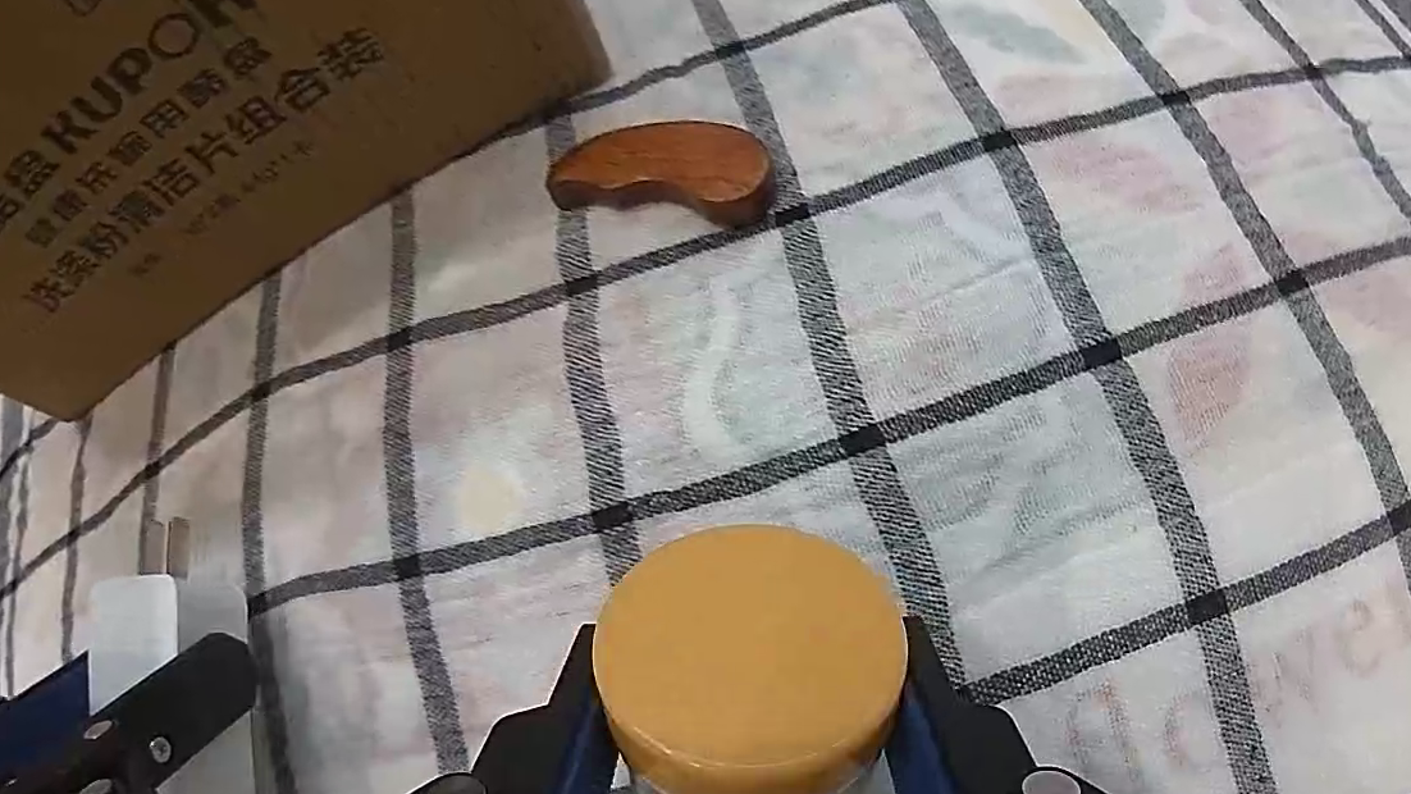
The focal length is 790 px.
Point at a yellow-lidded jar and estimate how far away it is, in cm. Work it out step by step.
Location: (752, 647)
Edges: (593, 646), (883, 743)
Span in the image = sqrt((883 - 593)^2 + (743 - 646)^2) = 306 px
Actual span: about 3.8 cm
Distance from the camera = focal length * actual span / span in the image = 790 * 3.8 / 306 = 9.8 cm
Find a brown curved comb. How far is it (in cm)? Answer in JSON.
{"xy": [709, 168], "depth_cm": 17.0}
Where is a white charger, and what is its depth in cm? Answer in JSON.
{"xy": [155, 612], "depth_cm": 13.6}
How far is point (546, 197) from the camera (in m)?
0.192
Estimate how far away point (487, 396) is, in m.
0.176
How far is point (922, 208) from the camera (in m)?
0.170
